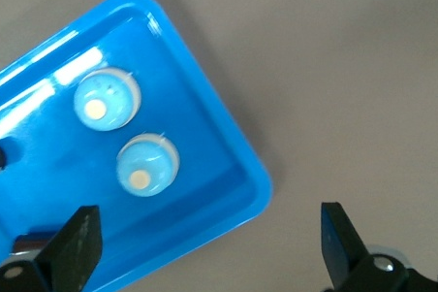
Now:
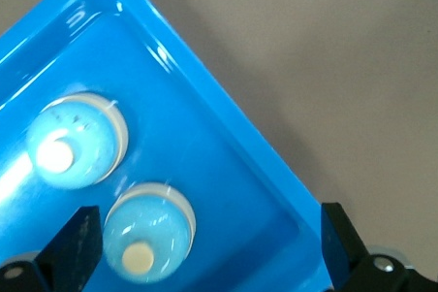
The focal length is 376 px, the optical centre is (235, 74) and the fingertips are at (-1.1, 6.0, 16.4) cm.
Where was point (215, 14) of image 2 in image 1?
[210, 27]
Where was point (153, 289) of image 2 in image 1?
[146, 202]
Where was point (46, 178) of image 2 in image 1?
[86, 121]
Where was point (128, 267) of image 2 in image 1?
[132, 184]
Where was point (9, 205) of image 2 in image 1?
[58, 135]
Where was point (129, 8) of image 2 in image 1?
[151, 20]
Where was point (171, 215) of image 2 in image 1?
[162, 156]
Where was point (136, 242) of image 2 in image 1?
[139, 170]
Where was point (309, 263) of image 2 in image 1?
[248, 199]
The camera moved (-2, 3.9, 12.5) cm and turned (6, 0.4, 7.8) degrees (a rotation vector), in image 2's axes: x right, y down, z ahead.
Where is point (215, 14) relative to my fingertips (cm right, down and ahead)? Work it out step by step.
In image 1: (210, 27)
Lens distortion: small
Corrected for the turn = (210, 27) rotated by (-6, -0.4, -7.8) degrees = (204, 70)
Parallax in y = 70 - 14 = 56 px
Pixels from centre = 70 - 74 = -4 px
Depth = (focal length × move down - pixels from centre × move ahead) / parallax = (376 × 3.9 - (-4) × 12.5) / 56 = (1466.4 - (-50)) / 56 = 1516.4 / 56 = 27.1 cm
Right of the camera = (x - centre x) × depth / focal length = (215 - 235) × 27.1 / 376 = -1.4 cm
Down from the camera = (y - centre y) × depth / focal length = (14 - 74) × 27.1 / 376 = -4.3 cm
Offset = (right, down, depth) - fingertips = (-1.4, -4.3, 27.1) - (-1.1, 6.0, 16.4) = (-0.3, -10.3, 10.7) cm
Would closing now pinch that exact spot? no
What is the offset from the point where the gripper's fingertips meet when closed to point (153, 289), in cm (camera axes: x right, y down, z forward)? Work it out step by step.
In image 1: (146, 202)
Lens distortion: small, but there's too little parallax to triangulate reliably
Depth ≈ 28.5 cm
Right of the camera ≈ -6.3 cm
Down from the camera ≈ 16.5 cm
Offset = (right, down, depth) - fingertips = (-6.3, 16.5, 28.5) - (-1.1, 6.0, 16.4) = (-5.2, 10.5, 12.1) cm
Would closing now pinch that exact spot? no
